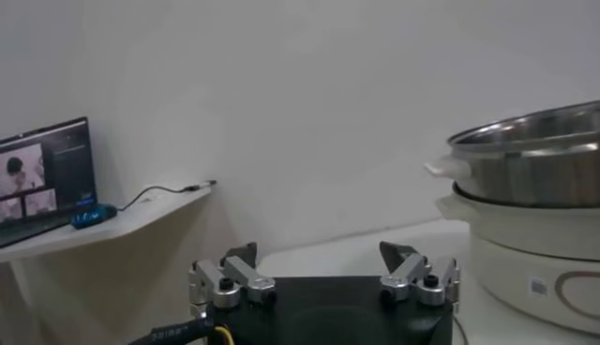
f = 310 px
How far is the surface at <48, 143> from me, looking through this camera?
[A] 16.1 inches
[B] 32.0 inches
Answer:
B
If I drew a straight line from the surface at <18, 205> to the surface at <341, 96>, how long would it be?
[A] 34.9 inches
[B] 17.6 inches
[C] 8.8 inches
Answer:
A
What's the distance from my viewpoint to the surface at <503, 85>?
[A] 42.8 inches
[B] 17.2 inches
[C] 27.1 inches
[D] 10.9 inches
Answer:
C
is the surface at <569, 155> further away than 20 inches from cam
[A] Yes
[B] No
Answer:
B
The surface at <530, 38> is how far from the camera?
[A] 26.1 inches
[B] 18.6 inches
Answer:
A
Tell me how far into the scene the surface at <18, 205> sits, measured from the camera.
[A] 19.5 inches
[B] 11.9 inches
[C] 31.8 inches
[D] 52.0 inches
Answer:
C
Depth of the surface at <21, 168> from the viewer?
[A] 32.3 inches
[B] 69.7 inches
Answer:
A
